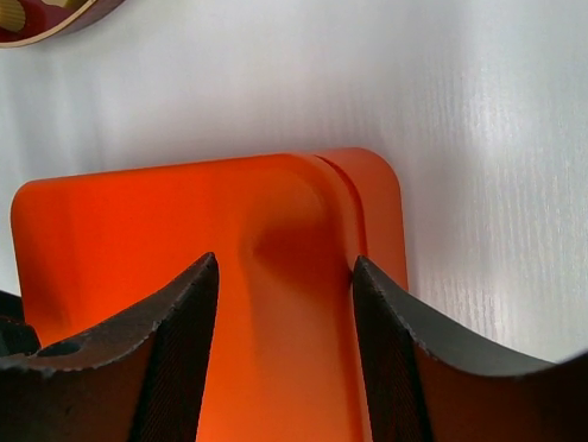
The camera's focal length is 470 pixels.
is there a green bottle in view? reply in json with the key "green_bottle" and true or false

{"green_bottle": false}

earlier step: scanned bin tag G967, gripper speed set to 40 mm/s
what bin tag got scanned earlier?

the bin tag scanned was G967.

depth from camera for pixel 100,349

It's about 7.7 cm away.

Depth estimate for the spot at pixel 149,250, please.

Looks like 18.4 cm.

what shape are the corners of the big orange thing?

they're smooth and rounded.

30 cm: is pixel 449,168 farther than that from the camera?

No

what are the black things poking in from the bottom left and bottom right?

they're the two fingers of the gripper.

